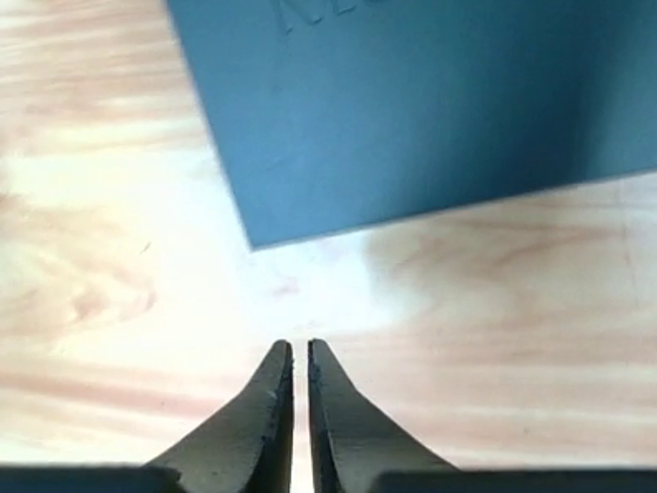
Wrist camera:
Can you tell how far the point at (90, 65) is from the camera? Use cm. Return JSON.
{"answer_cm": 17.6}
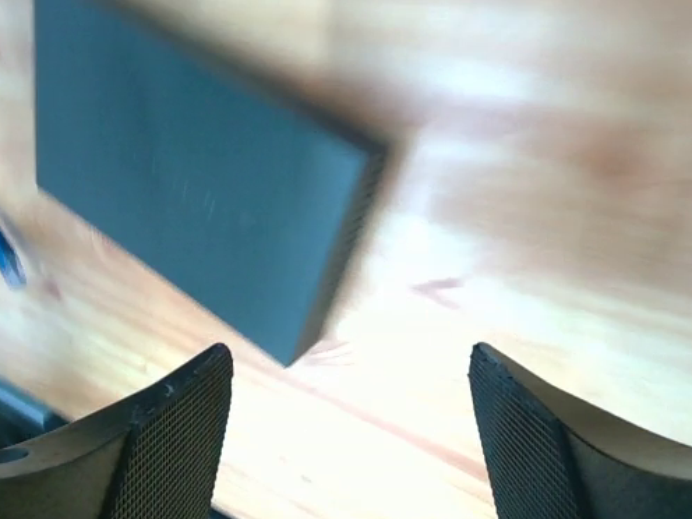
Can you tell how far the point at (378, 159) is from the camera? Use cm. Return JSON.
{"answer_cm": 18.6}
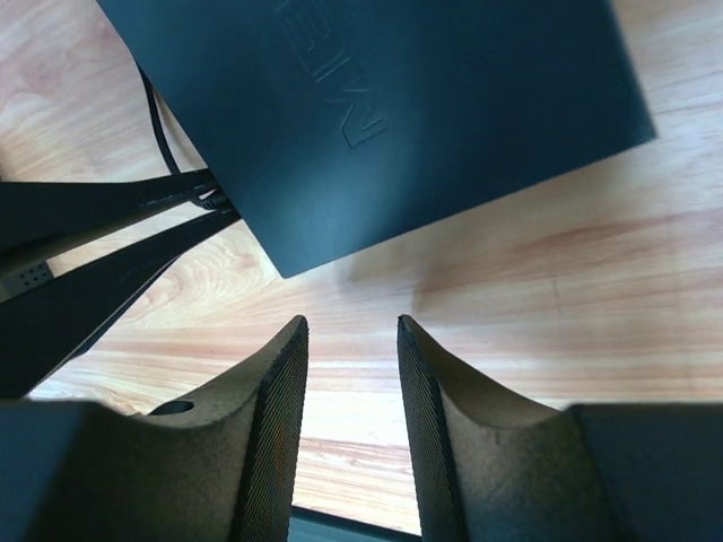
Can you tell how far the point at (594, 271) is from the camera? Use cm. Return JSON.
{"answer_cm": 11.7}
